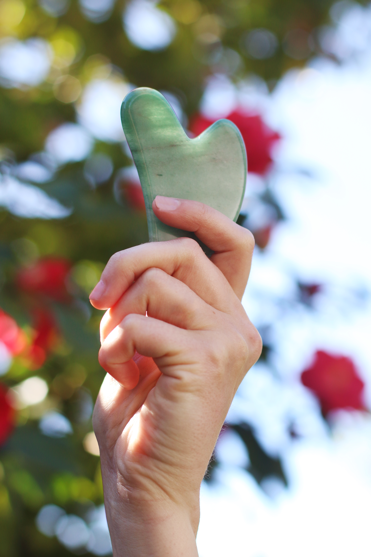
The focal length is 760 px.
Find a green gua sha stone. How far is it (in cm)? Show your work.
Position in the image: (183, 159)
Edge pixels: (124, 99), (236, 218)
Apparent span = √((236 − 124)² + (218 − 99)²) = 163 px
Physical span ≈ 7.4 cm
Depth = focal length × physical span ÷ apparent span = 760 × 7.4 ÷ 163 = 34.5 cm
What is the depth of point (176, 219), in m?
0.332
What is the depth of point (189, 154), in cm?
34.5
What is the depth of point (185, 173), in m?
0.344
